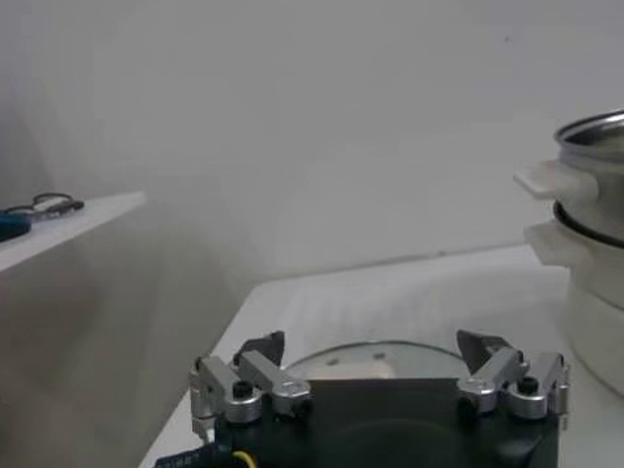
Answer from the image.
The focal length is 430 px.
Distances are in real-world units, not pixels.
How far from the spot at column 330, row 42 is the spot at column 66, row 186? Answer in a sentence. A string stretched from the spot at column 66, row 186 to the spot at column 330, row 42 would measure 52.5 cm.
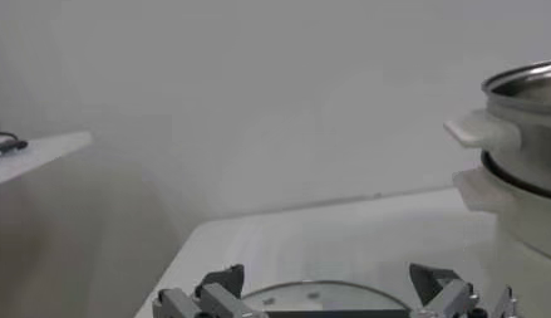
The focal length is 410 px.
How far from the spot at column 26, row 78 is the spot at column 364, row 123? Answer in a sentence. A string stretched from the spot at column 364, row 123 to the spot at column 26, row 78 would measure 59.0 cm.
